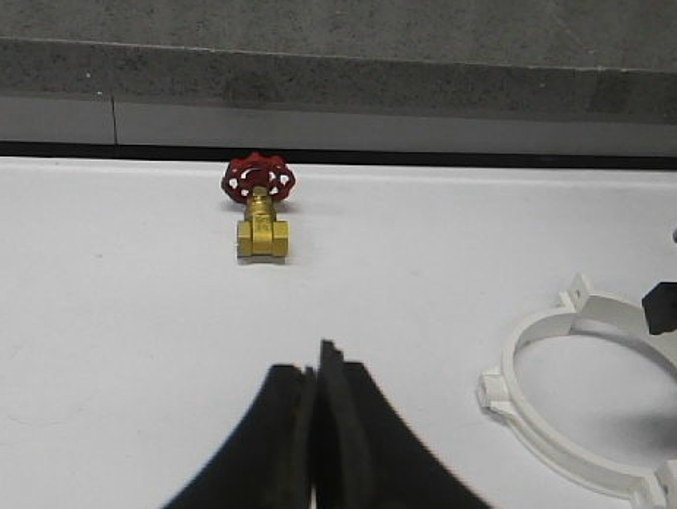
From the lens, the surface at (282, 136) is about 57.9 cm away.
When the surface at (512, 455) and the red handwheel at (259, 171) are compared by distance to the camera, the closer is the surface at (512, 455).
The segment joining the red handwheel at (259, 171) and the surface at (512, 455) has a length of 25.0 cm.
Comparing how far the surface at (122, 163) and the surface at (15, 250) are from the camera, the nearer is the surface at (15, 250).
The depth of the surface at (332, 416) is 10.3 cm.
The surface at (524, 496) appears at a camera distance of 37.2 cm.
